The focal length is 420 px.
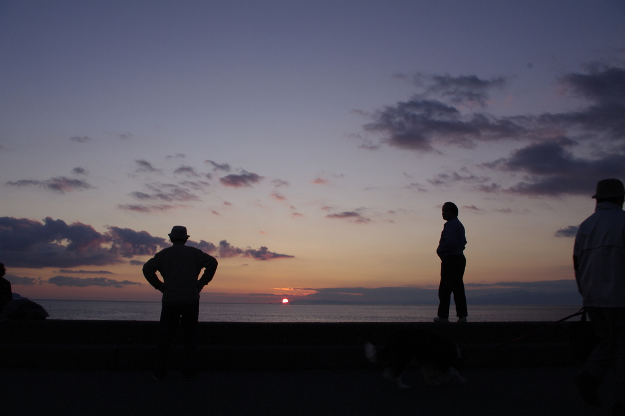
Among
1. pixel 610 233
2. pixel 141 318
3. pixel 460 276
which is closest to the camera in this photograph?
pixel 610 233

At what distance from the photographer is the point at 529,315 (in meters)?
72.3

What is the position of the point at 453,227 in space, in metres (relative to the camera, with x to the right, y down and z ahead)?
(2.17, 0.31, 6.49)

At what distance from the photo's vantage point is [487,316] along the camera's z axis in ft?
218

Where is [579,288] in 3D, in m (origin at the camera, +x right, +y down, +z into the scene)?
(2.26, 0.68, 3.55)

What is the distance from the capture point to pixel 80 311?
2692 inches

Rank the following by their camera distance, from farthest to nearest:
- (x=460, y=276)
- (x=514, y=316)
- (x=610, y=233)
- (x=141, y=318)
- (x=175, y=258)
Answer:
(x=514, y=316) > (x=141, y=318) > (x=460, y=276) > (x=175, y=258) > (x=610, y=233)

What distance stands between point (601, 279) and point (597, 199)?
2.55 ft

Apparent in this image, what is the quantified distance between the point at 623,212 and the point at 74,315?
5989 cm

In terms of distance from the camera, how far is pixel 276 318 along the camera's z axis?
65.3m

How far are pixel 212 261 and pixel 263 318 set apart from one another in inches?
2209

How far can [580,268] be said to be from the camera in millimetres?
3617

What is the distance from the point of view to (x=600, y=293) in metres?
3.34

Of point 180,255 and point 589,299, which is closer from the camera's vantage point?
point 589,299

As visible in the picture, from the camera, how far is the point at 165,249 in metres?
5.54

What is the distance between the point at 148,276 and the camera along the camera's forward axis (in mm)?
5434

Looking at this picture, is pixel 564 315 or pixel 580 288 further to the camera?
pixel 564 315

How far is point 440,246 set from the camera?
6.65 metres

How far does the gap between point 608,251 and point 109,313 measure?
70.5m

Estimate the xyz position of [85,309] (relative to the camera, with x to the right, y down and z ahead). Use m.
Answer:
(-42.64, 19.11, 79.06)

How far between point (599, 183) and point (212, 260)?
440 cm

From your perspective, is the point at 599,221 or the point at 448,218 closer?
the point at 599,221

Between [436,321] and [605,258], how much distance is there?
3710mm
